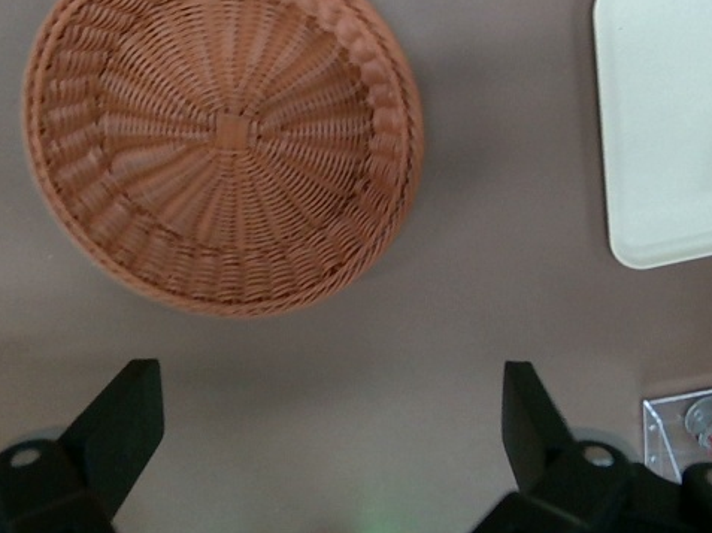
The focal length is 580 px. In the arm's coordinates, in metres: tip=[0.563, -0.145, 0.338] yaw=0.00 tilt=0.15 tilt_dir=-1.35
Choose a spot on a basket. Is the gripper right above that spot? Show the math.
Basket: pixel (224, 117)
Spot straight below the gripper: (349, 128)
Gap right in the picture ≈ -0.100 m
Gap up in the picture ≈ 0.011 m
Picture right, in the arm's axes = (cos(yaw), sin(yaw)) = (cos(0.00), sin(0.00)) = (1.000, 0.000)
Picture up, in the arm's axes = (-sin(yaw), cos(yaw)) = (0.000, 1.000)
Move = gap right · picture right + gap up · picture up = -0.100 · (1.000, 0.000) + 0.011 · (0.000, 1.000) = (-0.100, 0.011) m
New position = tip + move = (0.563, -0.145) + (-0.100, 0.011) = (0.463, -0.134) m
Length of the move = √((-0.100)² + 0.011²) = 0.101 m
Lined up (within 0.02 m)? 0.101 ≥ 0.02, so no
